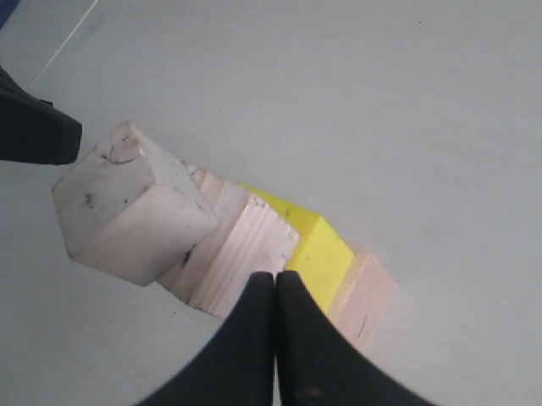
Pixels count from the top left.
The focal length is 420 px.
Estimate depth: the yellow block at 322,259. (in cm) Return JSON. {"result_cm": 21.7}
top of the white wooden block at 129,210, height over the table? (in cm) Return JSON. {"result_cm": 22.7}
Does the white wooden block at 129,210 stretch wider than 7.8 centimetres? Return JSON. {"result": false}
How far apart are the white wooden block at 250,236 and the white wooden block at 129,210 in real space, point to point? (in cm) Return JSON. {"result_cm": 5.3}
